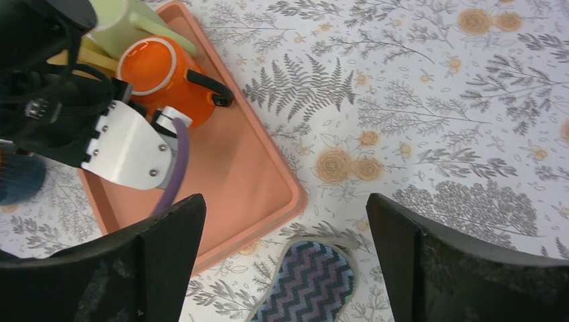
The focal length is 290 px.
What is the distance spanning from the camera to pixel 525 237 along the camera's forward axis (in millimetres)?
308

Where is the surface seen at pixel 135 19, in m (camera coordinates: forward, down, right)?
(0.319, -0.161, -0.168)

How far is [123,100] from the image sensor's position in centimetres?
23.9

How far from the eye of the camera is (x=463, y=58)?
0.365 metres

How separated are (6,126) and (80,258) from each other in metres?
0.188

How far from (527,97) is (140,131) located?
418 millimetres

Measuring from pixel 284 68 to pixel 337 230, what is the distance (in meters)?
0.227

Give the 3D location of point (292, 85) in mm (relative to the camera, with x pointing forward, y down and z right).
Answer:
(392, -106, 8)

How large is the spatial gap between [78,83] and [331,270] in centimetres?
29.0

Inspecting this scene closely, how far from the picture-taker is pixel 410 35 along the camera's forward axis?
15.08 inches

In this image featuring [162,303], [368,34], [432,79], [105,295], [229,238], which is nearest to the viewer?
[105,295]

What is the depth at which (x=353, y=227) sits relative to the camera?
33.8cm

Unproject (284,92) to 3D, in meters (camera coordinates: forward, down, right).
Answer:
(0.391, -0.096, -0.003)

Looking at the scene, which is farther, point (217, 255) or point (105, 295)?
point (217, 255)

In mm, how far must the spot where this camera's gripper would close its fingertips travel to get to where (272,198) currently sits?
197

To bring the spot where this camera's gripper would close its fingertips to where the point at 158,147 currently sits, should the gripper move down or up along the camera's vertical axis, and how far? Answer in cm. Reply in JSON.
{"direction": "up", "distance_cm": 3.1}

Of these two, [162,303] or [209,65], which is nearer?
[162,303]

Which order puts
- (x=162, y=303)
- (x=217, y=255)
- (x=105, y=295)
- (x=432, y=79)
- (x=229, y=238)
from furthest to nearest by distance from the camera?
1. (x=432, y=79)
2. (x=229, y=238)
3. (x=217, y=255)
4. (x=162, y=303)
5. (x=105, y=295)

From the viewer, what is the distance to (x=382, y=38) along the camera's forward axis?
1.273ft

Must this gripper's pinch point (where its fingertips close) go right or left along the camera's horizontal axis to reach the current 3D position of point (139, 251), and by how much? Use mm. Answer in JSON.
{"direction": "left", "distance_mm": 43}

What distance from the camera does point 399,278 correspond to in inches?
4.25

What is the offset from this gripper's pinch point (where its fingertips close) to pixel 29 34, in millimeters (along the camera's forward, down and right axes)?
(3, -87, -136)

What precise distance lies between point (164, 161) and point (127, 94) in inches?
2.91

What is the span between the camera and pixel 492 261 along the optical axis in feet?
0.204

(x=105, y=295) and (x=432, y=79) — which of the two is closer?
(x=105, y=295)

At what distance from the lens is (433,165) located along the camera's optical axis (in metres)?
0.340

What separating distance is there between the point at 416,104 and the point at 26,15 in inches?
14.28
